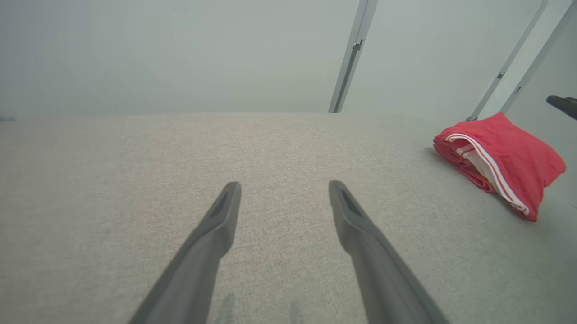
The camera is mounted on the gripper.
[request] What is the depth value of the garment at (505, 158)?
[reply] 32.6 cm
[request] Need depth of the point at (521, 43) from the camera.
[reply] 95.3 cm
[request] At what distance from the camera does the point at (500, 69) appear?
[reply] 103.7 cm
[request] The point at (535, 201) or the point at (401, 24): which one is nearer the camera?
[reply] the point at (535, 201)
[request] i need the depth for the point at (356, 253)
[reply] 7.4 cm
